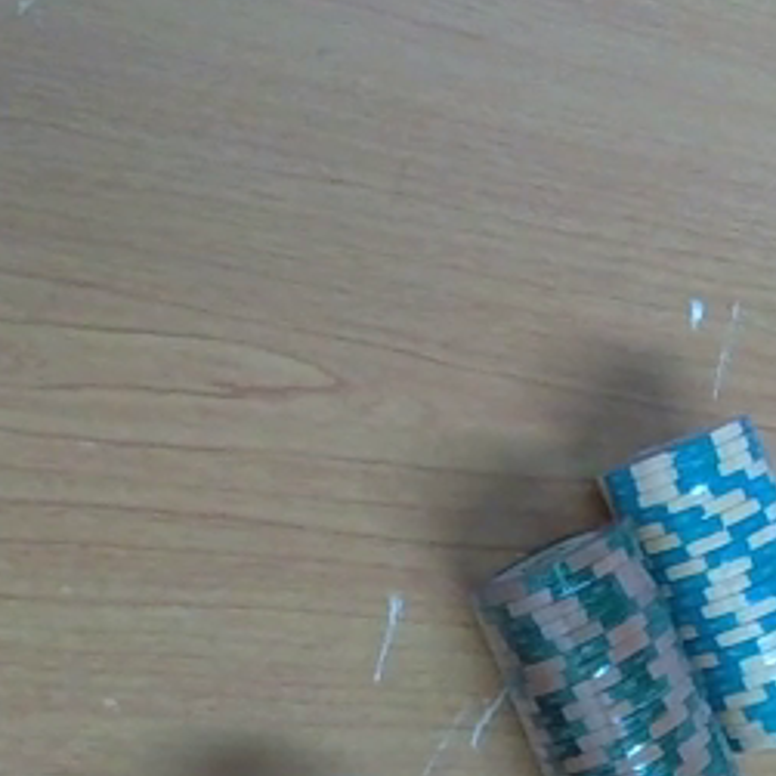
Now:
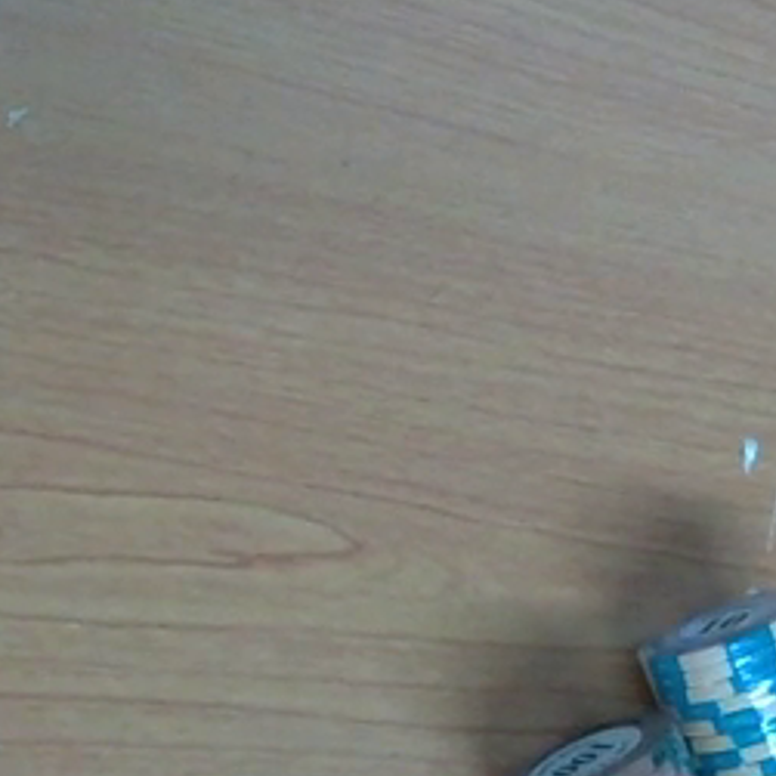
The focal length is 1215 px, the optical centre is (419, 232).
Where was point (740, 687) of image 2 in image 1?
[684, 488]
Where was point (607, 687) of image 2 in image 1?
[569, 511]
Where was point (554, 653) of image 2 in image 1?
[521, 481]
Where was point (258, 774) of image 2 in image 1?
[254, 576]
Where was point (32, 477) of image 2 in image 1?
[47, 315]
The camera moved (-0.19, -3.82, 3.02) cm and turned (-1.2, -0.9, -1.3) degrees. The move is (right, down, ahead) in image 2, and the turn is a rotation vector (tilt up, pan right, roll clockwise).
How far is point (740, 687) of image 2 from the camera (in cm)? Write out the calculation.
Same point in image 1: (684, 488)
Lens distortion: small
Corrected for the turn = (684, 488) rotated by (1.2, 0.9, 1.3) degrees = (697, 469)
Parallax in y = 469 - 687 = -218 px
Pixels from centre = 469 - 232 = 237 px
Depth = (focal length * move down - pixels from centre * move ahead) / parallax = (1215 * (-3.82) - 237 * 3.02) / (-218) = (-4641.3 - 715.74) / (-218) = -5357.04 / (-218) = 24.6 cm
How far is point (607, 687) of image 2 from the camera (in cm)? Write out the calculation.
Same point in image 1: (569, 511)
Lens distortion: small
Corrected for the turn = (569, 511) rotated by (1.2, 0.9, 1.3) degrees = (582, 488)
Parallax in y = 488 - 687 = -199 px
Pixels from centre = 488 - 232 = 256 px
Depth = (focal length * move down - pixels from centre * move ahead) / parallax = (1215 * (-3.82) - 256 * 3.02) / (-199) = (-4641.3 - 773.12) / (-199) = -5414.42 / (-199) = 27.2 cm
